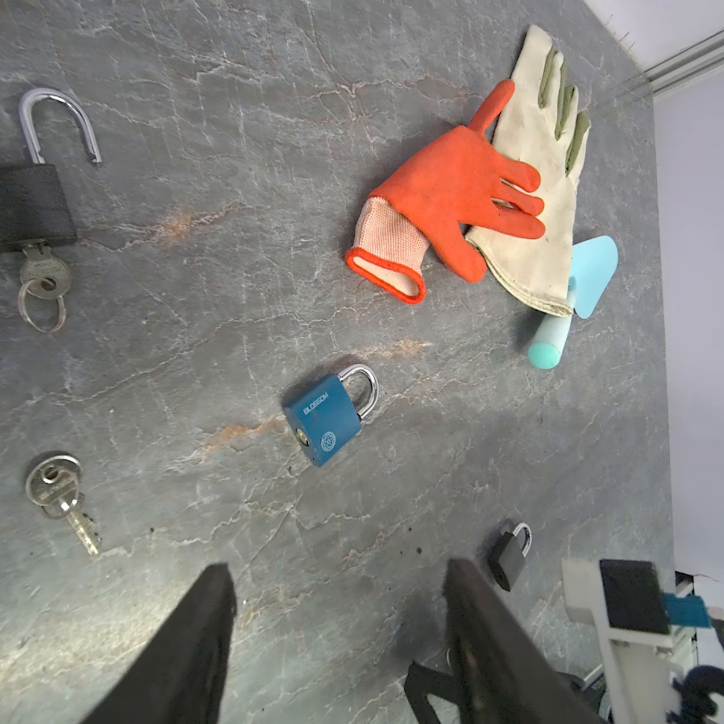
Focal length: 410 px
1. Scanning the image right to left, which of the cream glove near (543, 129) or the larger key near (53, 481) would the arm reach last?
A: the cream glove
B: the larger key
B
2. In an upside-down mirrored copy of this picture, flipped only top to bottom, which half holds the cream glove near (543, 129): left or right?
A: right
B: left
A
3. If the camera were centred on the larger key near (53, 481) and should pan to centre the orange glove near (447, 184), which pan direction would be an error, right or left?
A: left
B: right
A
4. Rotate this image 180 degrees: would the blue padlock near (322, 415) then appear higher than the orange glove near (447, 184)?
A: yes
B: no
A
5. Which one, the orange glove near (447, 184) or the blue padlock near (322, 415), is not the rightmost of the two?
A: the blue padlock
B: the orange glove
A
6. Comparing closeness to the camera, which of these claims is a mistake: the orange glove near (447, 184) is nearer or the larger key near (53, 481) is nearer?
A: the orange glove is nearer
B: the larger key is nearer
A
